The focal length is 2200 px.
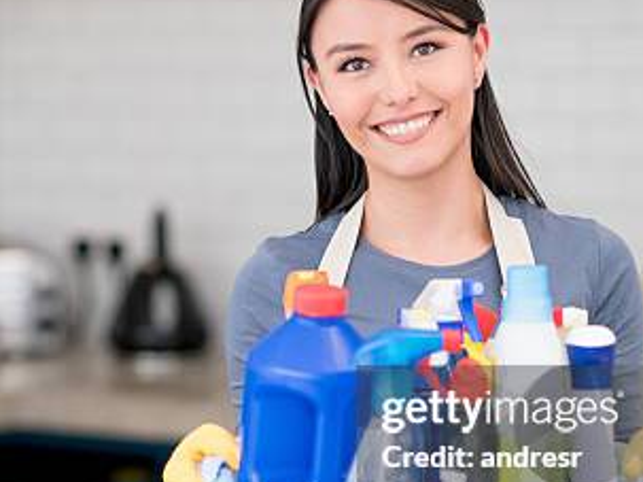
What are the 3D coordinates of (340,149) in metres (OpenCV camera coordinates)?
(0.02, -0.09, 2.29)

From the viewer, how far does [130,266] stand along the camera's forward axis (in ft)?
19.2

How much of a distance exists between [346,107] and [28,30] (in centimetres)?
398

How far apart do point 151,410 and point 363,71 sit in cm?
283

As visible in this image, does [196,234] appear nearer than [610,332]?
No

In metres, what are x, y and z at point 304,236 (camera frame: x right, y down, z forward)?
(-0.02, 0.00, 2.28)

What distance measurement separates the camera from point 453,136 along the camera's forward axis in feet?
7.06

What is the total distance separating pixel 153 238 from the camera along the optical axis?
565 centimetres

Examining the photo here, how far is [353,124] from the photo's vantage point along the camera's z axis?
2.13m

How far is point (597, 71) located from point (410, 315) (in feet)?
10.4

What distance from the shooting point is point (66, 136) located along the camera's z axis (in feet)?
19.5

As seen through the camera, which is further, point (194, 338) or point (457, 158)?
point (194, 338)

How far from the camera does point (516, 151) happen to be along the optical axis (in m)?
2.30

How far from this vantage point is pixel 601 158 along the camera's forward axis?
514 centimetres

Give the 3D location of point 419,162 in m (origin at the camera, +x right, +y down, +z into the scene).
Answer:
(0.09, -0.08, 2.15)

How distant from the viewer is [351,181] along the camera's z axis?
2297 millimetres

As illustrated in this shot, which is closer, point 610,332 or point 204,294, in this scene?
point 610,332

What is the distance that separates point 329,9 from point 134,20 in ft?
12.2

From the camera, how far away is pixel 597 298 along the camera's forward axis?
7.33 ft

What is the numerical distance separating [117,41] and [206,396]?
129 centimetres

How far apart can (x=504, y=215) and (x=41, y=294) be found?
11.6 feet
